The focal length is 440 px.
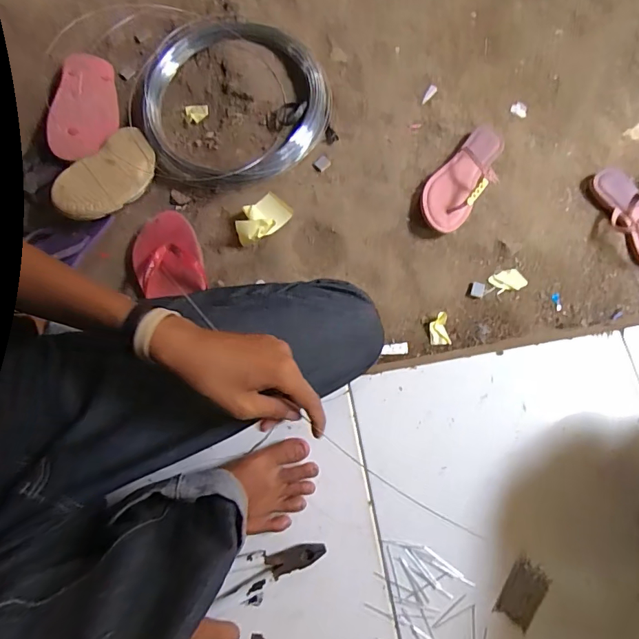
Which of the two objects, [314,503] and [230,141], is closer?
[314,503]

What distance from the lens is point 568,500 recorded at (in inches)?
21.93

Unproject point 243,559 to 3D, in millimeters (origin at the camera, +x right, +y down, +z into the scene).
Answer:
(-91, 285, 528)

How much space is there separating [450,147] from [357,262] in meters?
0.28

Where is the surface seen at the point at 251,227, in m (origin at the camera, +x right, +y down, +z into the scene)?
(-0.108, -0.147, 0.708)

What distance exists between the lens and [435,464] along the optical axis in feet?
1.88

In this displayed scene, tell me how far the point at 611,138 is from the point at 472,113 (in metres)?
0.25

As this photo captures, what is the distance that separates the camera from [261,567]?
525 millimetres

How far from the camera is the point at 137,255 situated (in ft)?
2.35

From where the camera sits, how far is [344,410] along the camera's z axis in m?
0.59

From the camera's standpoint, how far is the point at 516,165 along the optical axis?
0.81 metres

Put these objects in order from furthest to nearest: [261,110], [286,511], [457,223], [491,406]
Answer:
[261,110]
[457,223]
[491,406]
[286,511]

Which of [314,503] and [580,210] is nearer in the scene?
[314,503]

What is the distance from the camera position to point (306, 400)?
1.325 feet

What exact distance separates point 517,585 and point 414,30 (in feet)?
3.12

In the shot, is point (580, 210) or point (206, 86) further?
point (206, 86)

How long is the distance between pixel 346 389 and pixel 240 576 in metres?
0.26

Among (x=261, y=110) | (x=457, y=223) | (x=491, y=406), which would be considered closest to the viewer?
(x=491, y=406)

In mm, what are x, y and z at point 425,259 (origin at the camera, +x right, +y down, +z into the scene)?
(181, -103, 756)

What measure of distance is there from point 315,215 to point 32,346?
0.47m

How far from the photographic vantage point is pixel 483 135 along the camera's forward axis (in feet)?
2.62

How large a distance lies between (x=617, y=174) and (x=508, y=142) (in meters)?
0.19

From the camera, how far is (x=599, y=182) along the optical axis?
776 mm
